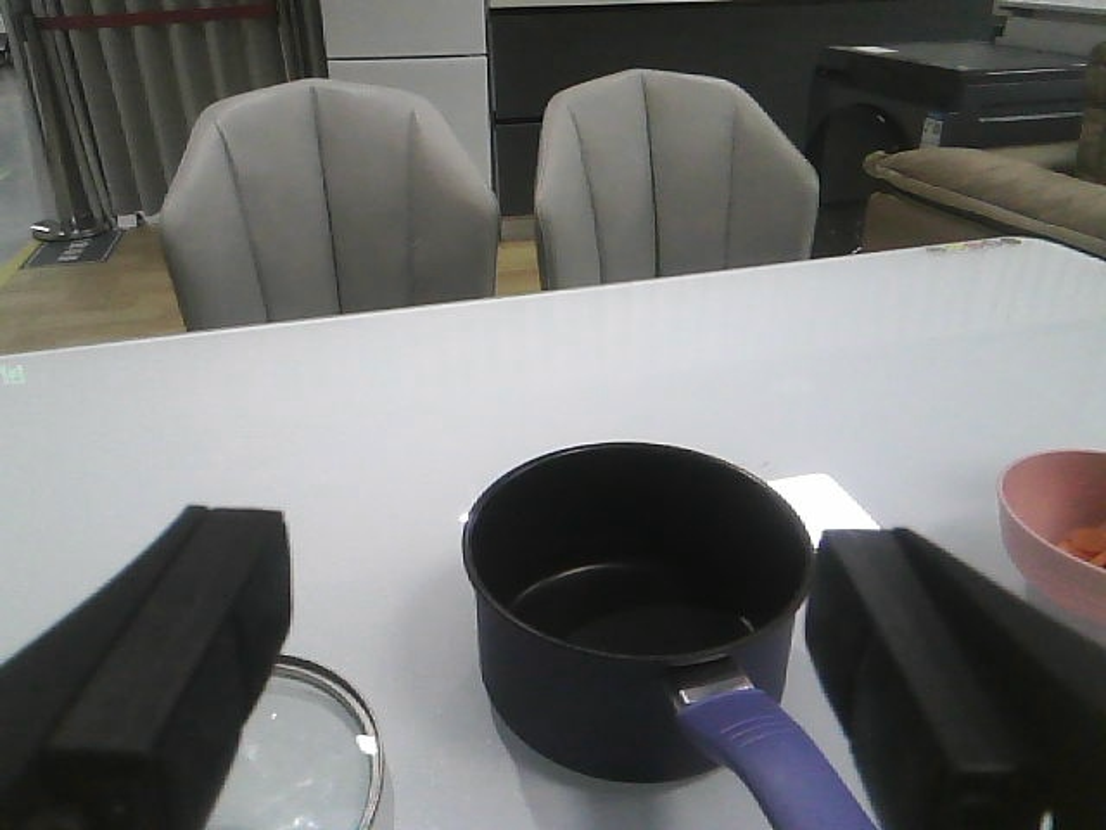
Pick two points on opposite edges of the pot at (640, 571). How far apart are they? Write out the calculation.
Physical span ≈ 15.4 cm
Edges: (486, 689), (792, 622)
Apparent span = √((792 - 486)² + (689 - 622)²) = 313 px
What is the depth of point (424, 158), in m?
1.316
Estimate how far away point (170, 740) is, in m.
0.070
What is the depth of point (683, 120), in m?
1.421
